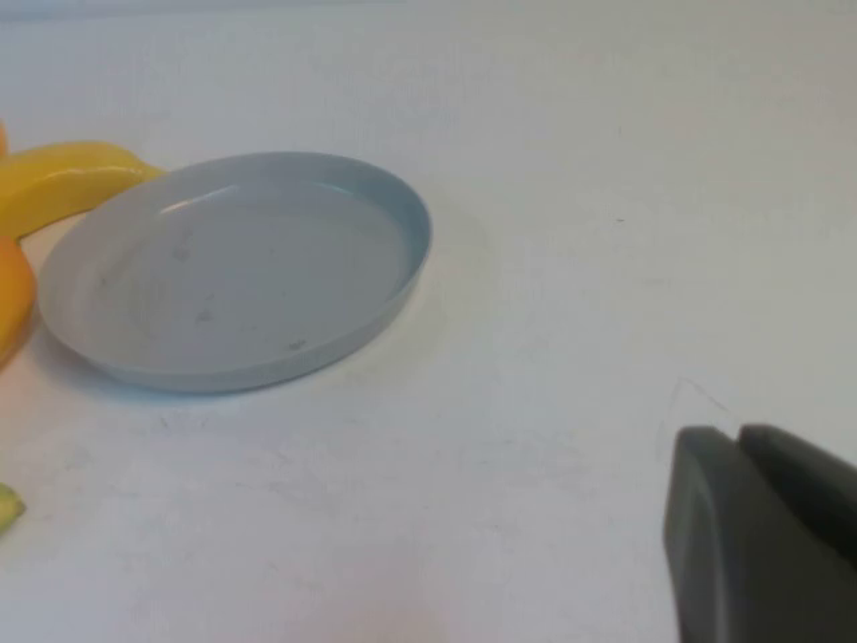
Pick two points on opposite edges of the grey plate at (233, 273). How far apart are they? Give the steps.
Real size: about 19.1 cm
Opposite edges: (42, 312), (431, 234)
Size in pixels = sqrt((431 - 42)^2 + (312 - 234)^2) = 397 px
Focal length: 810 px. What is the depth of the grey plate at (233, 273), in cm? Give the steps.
Distance from the camera = focal length * real size / size in pixels = 810 * 19.1 / 397 = 39.0 cm
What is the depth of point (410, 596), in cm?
27.0
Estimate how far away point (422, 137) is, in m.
0.540
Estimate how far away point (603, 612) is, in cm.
26.2
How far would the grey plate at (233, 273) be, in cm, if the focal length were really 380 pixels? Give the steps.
Distance from the camera = focal length * real size / size in pixels = 380 * 19.1 / 397 = 18.3 cm
